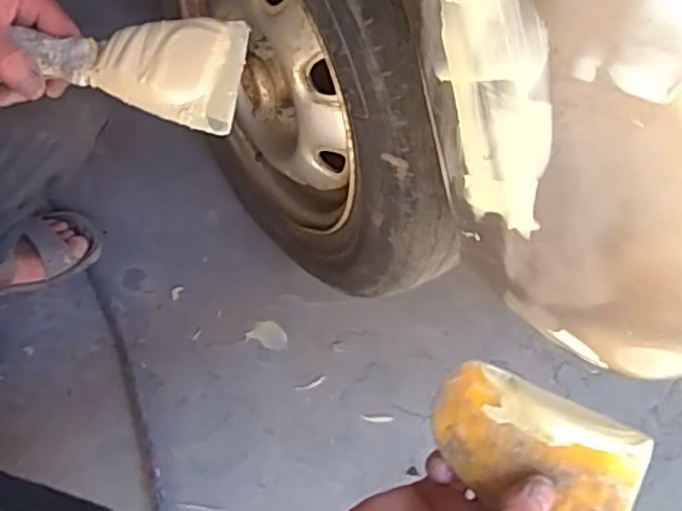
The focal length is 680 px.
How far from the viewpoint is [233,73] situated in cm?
41.8

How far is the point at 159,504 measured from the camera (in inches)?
28.39

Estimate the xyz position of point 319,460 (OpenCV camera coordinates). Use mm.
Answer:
(-24, 227, 761)

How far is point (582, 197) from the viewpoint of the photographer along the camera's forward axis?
391mm

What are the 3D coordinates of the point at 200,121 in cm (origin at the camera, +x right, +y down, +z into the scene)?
(-8.8, -8.3, 41.1)

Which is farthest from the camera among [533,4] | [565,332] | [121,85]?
[565,332]

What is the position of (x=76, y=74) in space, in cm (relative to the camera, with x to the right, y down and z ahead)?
(-16.8, -11.6, 41.6)

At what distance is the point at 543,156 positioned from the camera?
1.257 ft

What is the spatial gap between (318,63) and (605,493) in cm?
42.7

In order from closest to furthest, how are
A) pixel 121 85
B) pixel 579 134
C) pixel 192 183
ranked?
pixel 579 134 → pixel 121 85 → pixel 192 183

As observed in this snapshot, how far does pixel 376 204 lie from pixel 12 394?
1.588 ft

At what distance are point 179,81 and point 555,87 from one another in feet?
0.719

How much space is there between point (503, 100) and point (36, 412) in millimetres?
632

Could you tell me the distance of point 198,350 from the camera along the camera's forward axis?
2.698 feet

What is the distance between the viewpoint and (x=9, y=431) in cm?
73.3

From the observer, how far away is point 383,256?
0.632 meters

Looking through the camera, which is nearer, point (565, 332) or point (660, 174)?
point (660, 174)

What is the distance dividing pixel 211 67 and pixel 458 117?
155mm

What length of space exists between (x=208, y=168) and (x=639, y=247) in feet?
2.109

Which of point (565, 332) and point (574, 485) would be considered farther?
point (565, 332)

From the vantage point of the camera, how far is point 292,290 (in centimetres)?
87.6

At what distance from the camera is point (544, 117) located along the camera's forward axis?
1.193 ft

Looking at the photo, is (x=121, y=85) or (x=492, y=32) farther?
(x=121, y=85)
